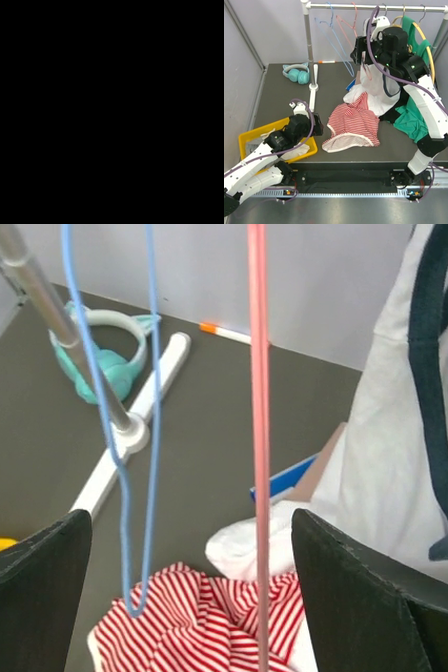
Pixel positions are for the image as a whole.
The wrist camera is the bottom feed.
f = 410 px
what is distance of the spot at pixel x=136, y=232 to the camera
58.2 cm
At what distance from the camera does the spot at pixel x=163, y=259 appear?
61.0 cm
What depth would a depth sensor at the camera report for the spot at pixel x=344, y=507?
33.5 cm
